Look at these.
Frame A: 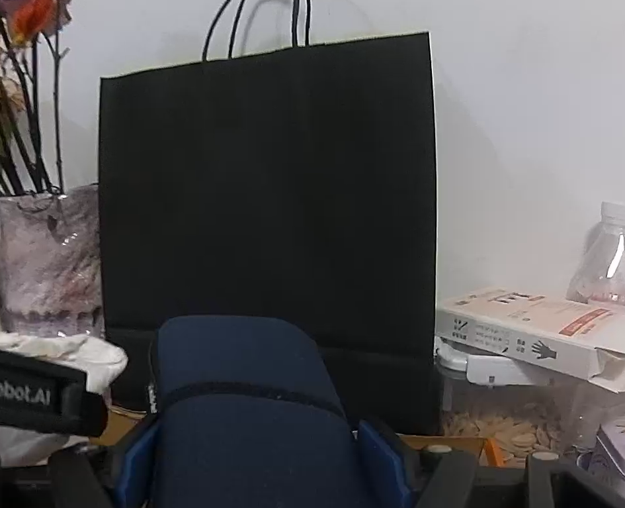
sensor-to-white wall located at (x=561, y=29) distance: 13.7 in.
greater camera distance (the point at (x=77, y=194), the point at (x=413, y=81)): The point at (x=77, y=194).
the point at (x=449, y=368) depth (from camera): 12.0 in.
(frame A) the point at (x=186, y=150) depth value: 12.9 in.
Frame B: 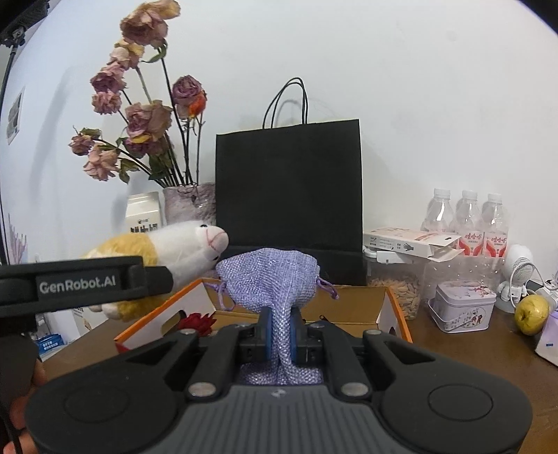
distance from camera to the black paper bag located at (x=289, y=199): 15.7 in.
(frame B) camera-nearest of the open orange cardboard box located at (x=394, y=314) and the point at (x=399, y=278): The open orange cardboard box located at (x=394, y=314).
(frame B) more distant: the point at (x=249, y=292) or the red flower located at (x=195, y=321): The red flower located at (x=195, y=321).
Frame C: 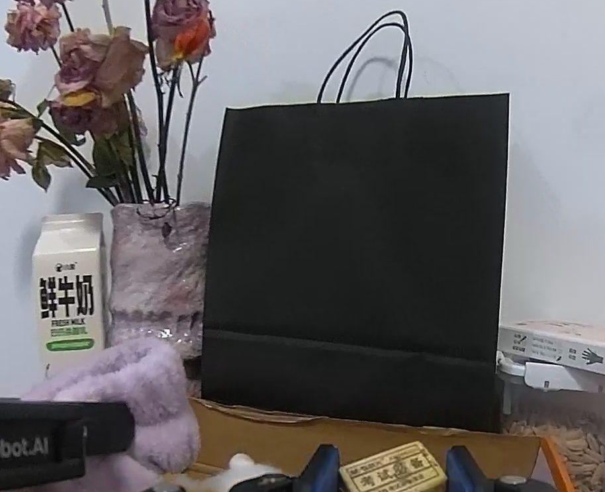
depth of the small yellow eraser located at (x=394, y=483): 5.1 in.
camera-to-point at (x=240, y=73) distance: 21.7 in.
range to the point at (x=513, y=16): 17.2 in.
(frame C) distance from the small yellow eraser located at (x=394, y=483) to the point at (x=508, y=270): 14.0 in.
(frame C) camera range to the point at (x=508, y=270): 17.2 in.
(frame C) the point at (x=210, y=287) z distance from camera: 16.9 in.
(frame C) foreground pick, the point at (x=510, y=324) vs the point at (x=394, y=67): The point at (x=510, y=324).
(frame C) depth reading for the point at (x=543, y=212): 16.8 in.
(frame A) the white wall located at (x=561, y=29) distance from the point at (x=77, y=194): 16.7 in.
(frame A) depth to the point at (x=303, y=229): 12.3 in.
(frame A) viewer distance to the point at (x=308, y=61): 11.6 in.
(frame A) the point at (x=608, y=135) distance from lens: 14.0 in.
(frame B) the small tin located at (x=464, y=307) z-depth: 12.9 in.
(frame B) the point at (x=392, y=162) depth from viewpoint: 17.2 in.
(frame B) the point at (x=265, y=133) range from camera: 15.4 in.
